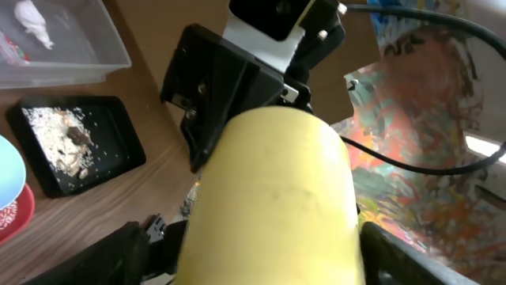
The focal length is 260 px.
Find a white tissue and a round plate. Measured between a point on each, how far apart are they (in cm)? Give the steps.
White tissue: at (28, 16), depth: about 47.8 cm
Round plate: at (13, 170), depth: about 35.6 cm
Difference across the image: about 29.0 cm
Depth difference = 47.8 - 35.6 = 12.2 cm
Straight-line distance = sqrt(difference across the image^2 + depth difference^2) = sqrt(29.0^2 + 12.2^2) = 31.5 cm
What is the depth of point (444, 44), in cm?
273.1
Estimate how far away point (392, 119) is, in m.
3.117
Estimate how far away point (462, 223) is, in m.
3.156
